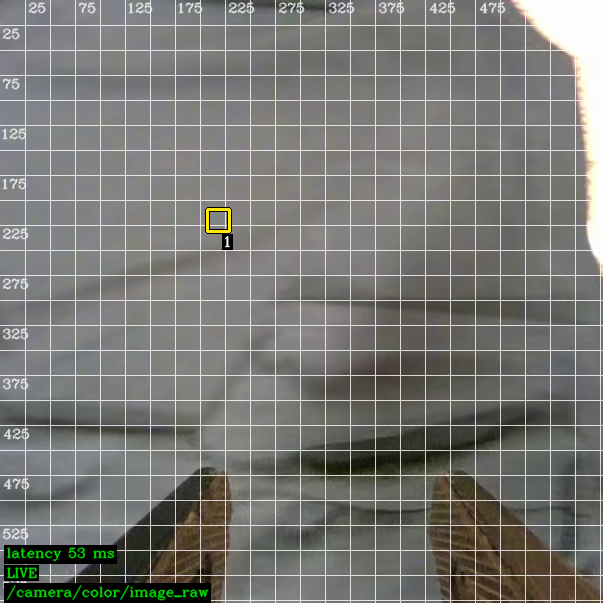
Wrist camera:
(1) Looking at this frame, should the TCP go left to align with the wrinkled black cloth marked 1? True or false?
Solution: True.
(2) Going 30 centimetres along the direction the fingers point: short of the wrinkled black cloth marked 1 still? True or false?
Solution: False.
